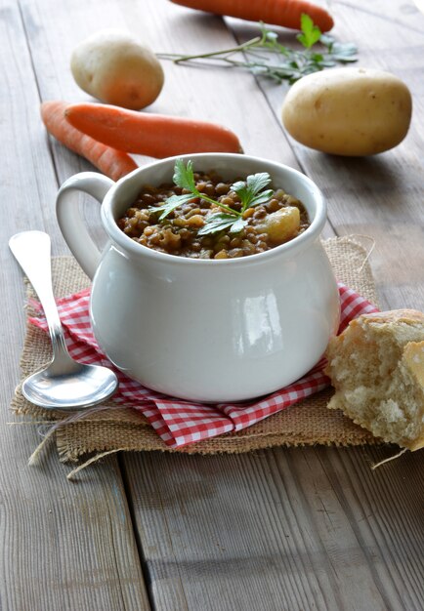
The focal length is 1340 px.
Give me a length estimate for the parsley sprig located at (279, 55).
Options: 38.2 centimeters | 16.5 centimeters | 58.2 centimeters | 25.1 centimeters
Answer:
16.5 centimeters
Please work out how wide the white ceramic pot is.
Options: 3.7 centimeters | 14.8 centimeters | 7.4 centimeters
Answer:
14.8 centimeters
Give your best guess for how wide the burlap mat is.
Options: 67.0 centimeters | 16.9 centimeters | 42.3 centimeters | 26.8 centimeters
Answer:
16.9 centimeters
In three-dimensional space, how far apart are the white ceramic pot located at (205, 296) and the red and white checkered napkin located at (185, 412)?
Options: 6.7 centimeters | 12.5 centimeters
Answer:
6.7 centimeters
